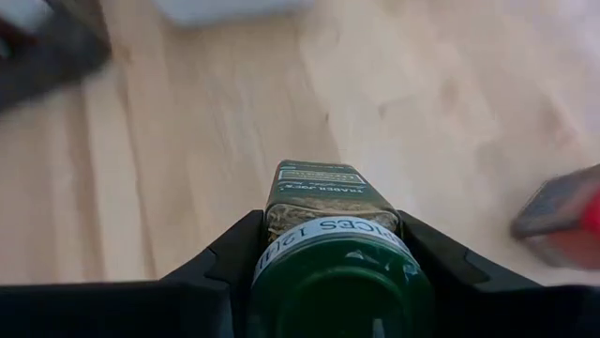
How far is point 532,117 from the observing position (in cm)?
25.8

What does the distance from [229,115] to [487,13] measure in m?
0.269

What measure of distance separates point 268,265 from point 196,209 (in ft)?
0.751

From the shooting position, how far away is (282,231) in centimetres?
8.1

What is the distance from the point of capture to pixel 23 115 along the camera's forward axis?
0.334 metres

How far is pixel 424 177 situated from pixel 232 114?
18.7 cm

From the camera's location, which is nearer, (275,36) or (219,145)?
(219,145)

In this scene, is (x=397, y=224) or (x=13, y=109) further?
(x=13, y=109)

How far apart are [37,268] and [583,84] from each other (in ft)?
1.713

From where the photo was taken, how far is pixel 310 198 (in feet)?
0.301

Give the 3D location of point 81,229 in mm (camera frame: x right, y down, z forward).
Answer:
(-211, 57, 288)

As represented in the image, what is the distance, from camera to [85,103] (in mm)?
327

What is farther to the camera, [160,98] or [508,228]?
[160,98]

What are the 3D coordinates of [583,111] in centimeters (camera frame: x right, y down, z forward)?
(24.0, -4.9, 25.4)

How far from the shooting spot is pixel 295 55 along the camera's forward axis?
0.306 metres

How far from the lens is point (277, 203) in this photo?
3.52 inches

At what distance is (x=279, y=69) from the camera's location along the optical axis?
30.5 cm

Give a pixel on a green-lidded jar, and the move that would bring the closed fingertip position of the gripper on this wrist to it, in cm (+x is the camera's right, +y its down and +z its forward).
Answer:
[327, 249], offset (-0.5, -0.2, -4.5)
